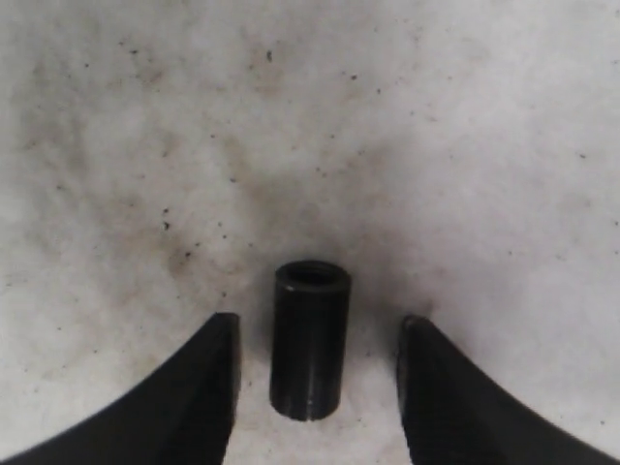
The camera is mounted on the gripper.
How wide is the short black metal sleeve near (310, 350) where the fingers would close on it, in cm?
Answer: About 1.7 cm
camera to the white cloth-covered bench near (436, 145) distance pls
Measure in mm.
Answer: About 111 mm
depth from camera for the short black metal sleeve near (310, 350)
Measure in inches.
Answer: About 4.4 in
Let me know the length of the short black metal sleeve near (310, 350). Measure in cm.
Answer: About 3.9 cm
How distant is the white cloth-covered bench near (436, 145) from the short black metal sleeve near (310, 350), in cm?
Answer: About 5.6 cm
